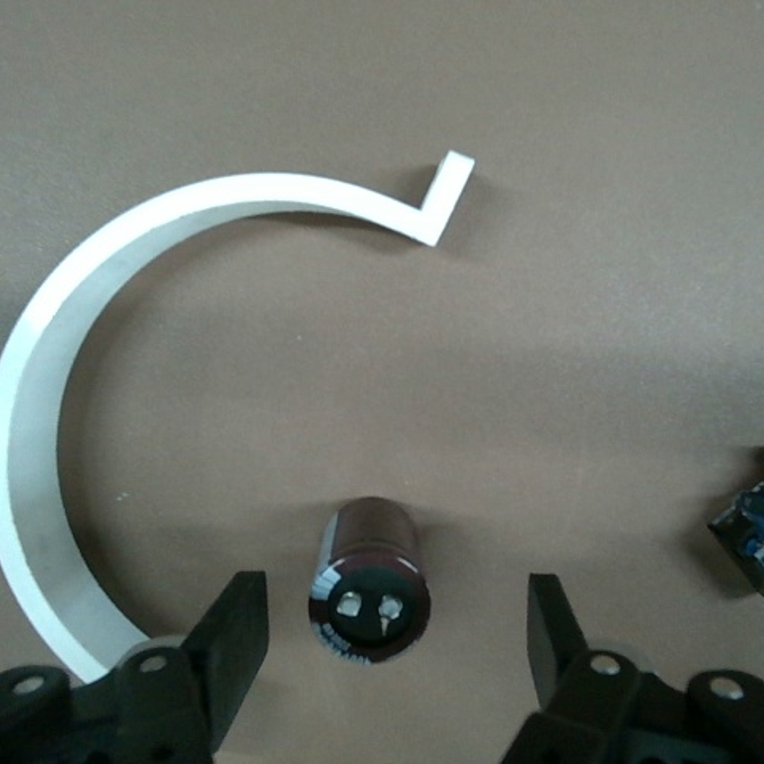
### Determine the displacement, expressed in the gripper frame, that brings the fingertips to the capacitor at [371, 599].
0.5 centimeters to the left; 1.3 centimeters up; 1.6 centimeters back

